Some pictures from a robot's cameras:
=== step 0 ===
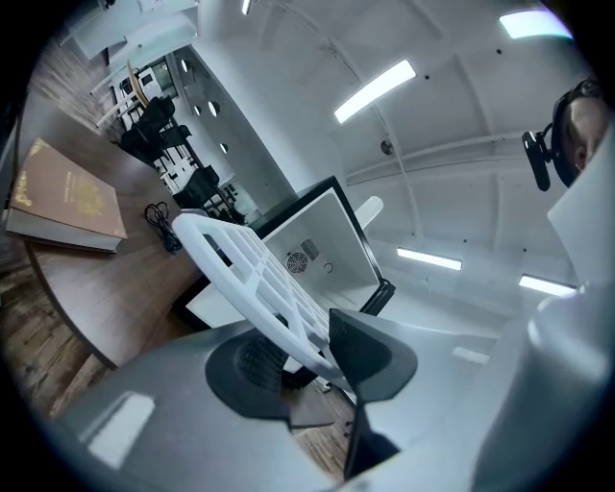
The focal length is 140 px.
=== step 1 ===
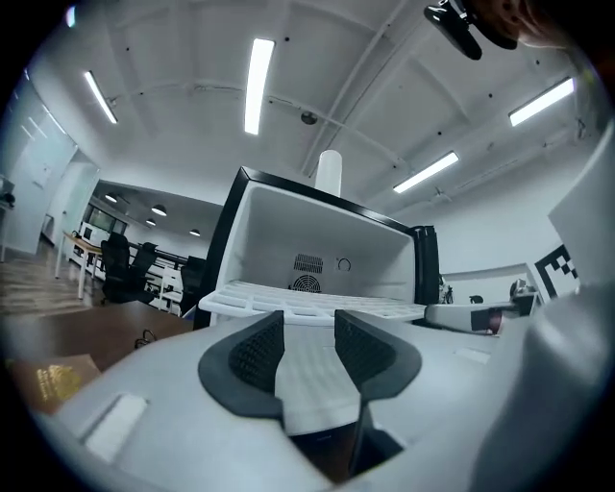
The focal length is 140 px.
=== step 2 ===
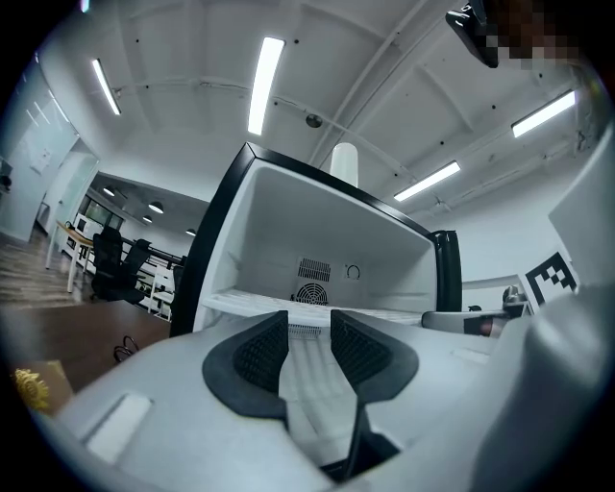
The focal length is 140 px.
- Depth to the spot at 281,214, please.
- 0.24 metres
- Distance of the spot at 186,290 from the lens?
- 0.10 metres
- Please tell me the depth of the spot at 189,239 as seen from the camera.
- 3.05 metres
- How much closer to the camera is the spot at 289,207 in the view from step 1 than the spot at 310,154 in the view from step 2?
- 2.15 metres
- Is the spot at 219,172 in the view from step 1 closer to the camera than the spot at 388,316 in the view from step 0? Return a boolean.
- True
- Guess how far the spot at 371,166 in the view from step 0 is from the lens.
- 2.30 metres
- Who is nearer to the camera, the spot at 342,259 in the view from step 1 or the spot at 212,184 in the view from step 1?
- The spot at 342,259 in the view from step 1
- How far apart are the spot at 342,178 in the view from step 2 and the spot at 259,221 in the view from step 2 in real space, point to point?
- 0.17 metres
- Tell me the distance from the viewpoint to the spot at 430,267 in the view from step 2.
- 0.25 metres
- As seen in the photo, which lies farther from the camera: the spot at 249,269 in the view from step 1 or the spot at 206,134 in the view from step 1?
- The spot at 206,134 in the view from step 1
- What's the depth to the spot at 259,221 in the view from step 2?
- 0.25 metres
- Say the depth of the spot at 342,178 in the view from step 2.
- 0.26 metres
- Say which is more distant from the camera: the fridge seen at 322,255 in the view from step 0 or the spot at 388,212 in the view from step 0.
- The spot at 388,212 in the view from step 0
